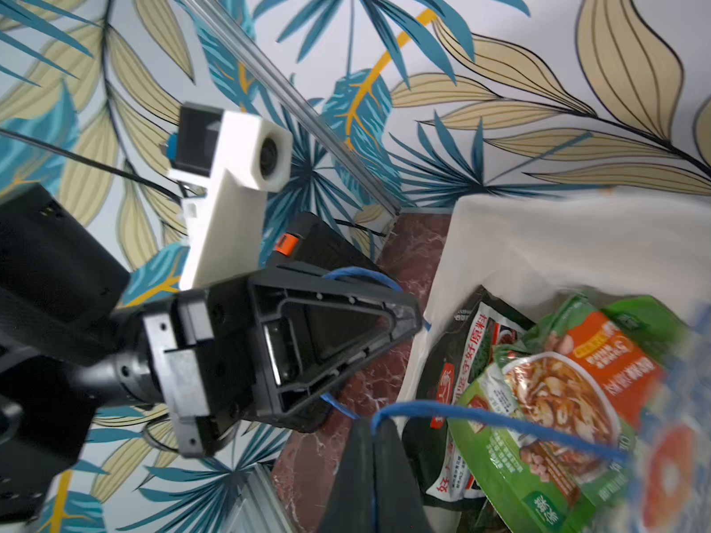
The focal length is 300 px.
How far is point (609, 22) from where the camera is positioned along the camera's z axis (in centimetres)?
29.4

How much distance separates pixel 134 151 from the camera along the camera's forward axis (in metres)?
0.546

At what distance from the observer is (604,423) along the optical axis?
0.239m

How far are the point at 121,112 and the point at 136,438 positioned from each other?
56.2cm

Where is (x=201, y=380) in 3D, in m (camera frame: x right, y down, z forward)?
(-0.062, 0.043, 0.126)

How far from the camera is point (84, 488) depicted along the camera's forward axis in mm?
582

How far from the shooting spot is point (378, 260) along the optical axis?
2.712 ft

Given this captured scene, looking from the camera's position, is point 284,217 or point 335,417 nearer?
point 335,417

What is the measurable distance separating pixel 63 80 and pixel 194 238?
1.836ft

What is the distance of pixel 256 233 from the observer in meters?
0.172

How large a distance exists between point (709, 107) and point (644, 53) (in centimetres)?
9.7

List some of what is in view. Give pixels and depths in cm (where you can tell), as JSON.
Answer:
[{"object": "condiment packets", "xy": [570, 383], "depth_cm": 25.8}, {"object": "dark packet", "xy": [463, 368]}]

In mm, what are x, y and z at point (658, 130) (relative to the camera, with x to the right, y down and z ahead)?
(382, -160, 349)

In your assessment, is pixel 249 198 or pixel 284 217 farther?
pixel 284 217

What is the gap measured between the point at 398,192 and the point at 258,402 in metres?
0.739

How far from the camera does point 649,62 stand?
0.301 meters

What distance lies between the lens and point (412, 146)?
2.054 feet

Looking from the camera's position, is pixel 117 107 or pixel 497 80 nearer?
pixel 497 80
